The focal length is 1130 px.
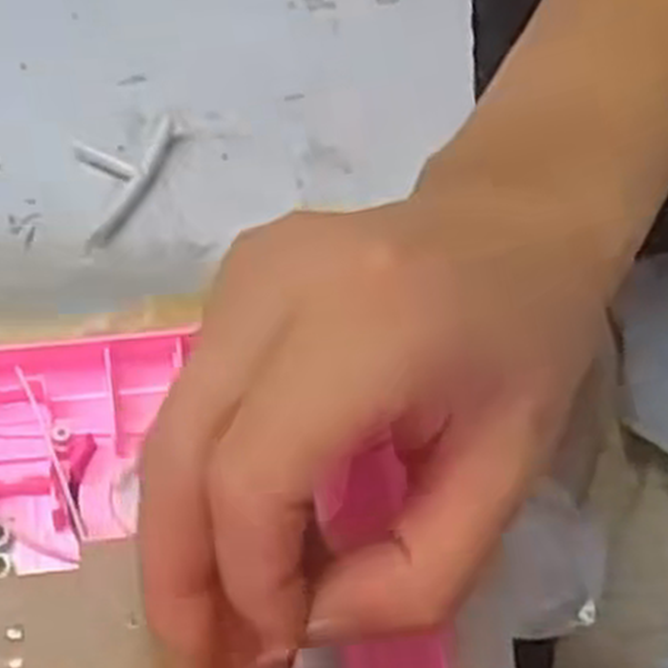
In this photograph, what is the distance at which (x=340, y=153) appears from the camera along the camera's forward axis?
0.39 meters

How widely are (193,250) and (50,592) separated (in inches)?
5.13

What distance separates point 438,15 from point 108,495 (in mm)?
225

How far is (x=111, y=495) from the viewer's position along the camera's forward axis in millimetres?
294

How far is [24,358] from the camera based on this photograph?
0.975 ft

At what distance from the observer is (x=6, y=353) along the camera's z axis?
295mm

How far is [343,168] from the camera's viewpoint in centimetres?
38.8

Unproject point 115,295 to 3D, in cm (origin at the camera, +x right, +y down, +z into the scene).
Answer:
(-6.9, -1.2, 34.9)

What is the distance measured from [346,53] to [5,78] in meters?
0.12

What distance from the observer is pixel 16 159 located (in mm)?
369

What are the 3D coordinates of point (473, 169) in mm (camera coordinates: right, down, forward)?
(33, -40, 280)

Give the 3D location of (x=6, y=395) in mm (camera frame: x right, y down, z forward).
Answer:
(-88, 17, 296)

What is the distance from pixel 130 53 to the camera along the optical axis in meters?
0.40

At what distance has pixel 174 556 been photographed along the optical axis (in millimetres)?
222

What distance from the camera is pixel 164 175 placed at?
14.85 inches

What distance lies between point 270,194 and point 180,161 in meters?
0.03
